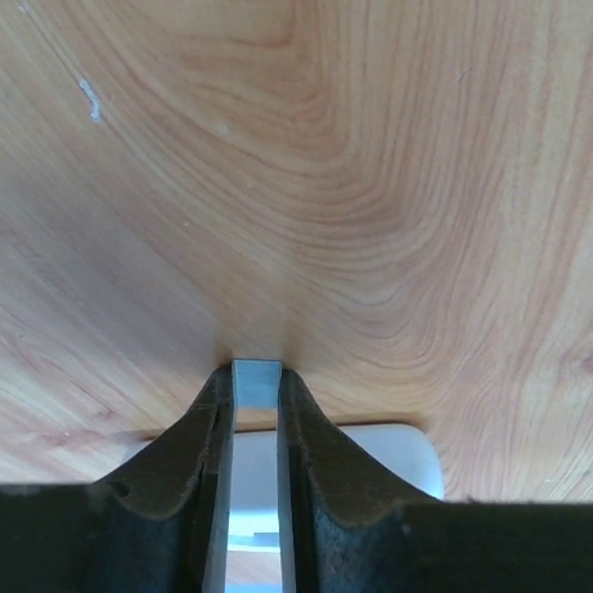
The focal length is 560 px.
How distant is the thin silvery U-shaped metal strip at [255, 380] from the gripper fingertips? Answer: 0.003 m
